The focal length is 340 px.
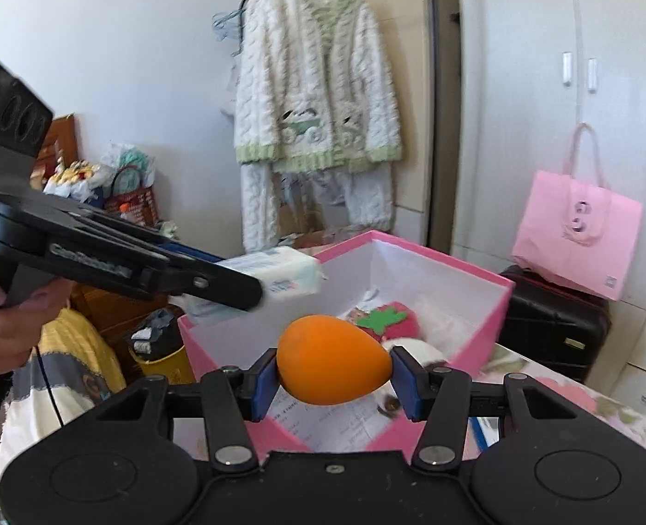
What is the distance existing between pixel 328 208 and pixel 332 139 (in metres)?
0.60

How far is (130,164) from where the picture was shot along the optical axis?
1129mm

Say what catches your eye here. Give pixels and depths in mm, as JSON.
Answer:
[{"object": "orange sponge egg", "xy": [333, 359], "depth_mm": 119}]

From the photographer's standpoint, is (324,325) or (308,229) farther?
(308,229)

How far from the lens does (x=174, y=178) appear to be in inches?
53.84

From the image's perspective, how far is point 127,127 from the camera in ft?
3.79

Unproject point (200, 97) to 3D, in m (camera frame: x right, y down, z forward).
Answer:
(-0.533, -0.713, 1.297)

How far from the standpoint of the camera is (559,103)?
2.228ft

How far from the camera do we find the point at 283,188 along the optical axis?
1.56m

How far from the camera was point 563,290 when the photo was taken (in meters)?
0.72

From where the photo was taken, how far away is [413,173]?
120.7 centimetres

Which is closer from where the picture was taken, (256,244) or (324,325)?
(324,325)

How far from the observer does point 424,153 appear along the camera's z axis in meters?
1.15

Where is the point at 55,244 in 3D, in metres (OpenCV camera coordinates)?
(-0.101, -0.008, 0.101)

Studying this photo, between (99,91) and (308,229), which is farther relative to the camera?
(308,229)

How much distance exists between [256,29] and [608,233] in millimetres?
1069

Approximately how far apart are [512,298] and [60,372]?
1.16 m

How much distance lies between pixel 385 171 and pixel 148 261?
120.3 cm
